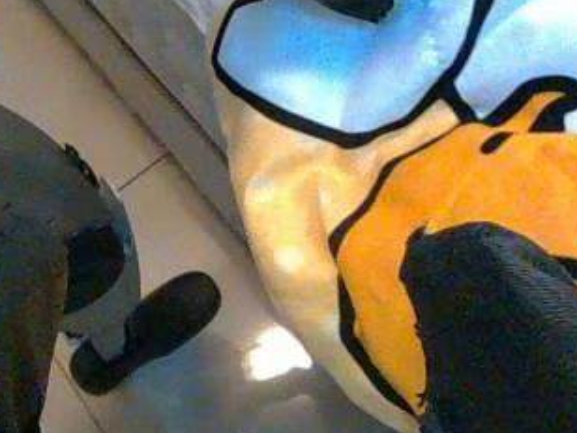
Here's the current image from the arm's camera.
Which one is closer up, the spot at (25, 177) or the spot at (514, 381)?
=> spot at (514, 381)
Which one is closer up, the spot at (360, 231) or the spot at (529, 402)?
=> spot at (529, 402)
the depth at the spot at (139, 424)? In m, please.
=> 0.797
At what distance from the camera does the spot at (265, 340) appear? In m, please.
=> 0.806
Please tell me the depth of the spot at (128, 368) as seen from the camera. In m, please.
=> 0.765
